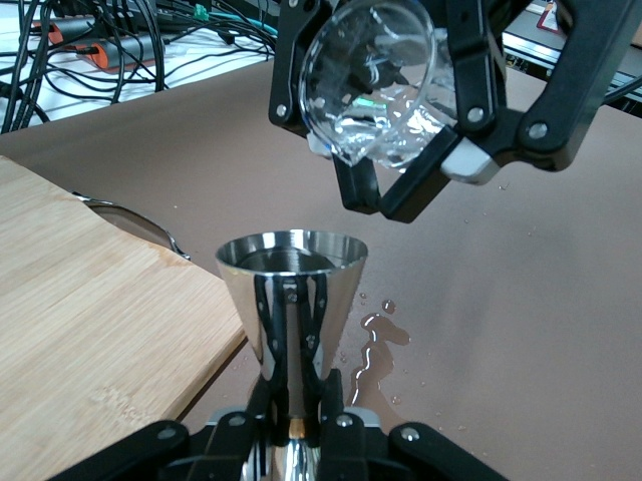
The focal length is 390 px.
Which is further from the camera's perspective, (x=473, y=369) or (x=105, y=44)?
(x=105, y=44)

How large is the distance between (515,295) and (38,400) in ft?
1.11

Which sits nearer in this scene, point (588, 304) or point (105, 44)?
point (588, 304)

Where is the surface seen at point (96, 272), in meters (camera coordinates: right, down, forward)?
(-0.139, 0.017, 0.236)

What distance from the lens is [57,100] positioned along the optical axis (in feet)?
1.37

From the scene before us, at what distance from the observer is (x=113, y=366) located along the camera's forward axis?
0.641ft

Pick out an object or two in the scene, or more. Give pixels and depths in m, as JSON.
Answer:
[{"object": "jigger", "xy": [291, 291], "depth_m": 0.098}, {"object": "thin puddle", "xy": [375, 336], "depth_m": 0.269}]

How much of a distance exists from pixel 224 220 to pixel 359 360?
15.8cm

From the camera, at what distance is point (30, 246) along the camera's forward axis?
9.42 inches

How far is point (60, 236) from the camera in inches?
9.83

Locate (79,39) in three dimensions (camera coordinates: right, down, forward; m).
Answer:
(-0.314, -0.264, 0.495)

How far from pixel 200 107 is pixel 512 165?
0.42 m

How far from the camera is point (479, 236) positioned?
390 millimetres

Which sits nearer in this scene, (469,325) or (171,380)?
(171,380)

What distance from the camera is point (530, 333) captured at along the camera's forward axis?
30.5 cm

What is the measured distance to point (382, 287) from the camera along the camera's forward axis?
1.006ft

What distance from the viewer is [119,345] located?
0.20 m

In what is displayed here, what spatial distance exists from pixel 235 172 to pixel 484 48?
0.28 metres
